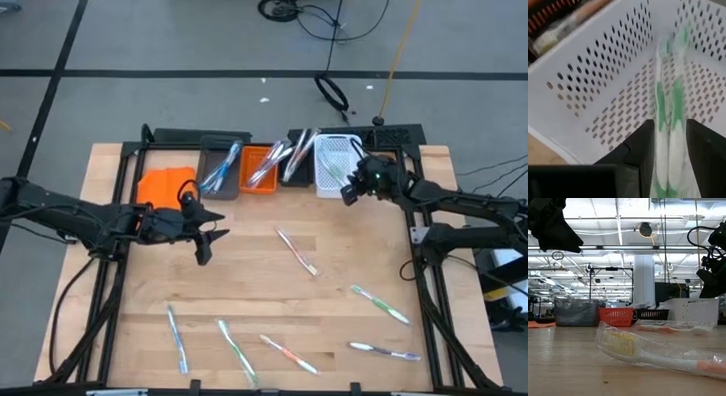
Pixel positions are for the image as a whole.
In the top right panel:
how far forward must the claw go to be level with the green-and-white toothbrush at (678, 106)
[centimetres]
9.7 centimetres
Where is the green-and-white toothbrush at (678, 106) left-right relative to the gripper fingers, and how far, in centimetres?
right 1.9 centimetres
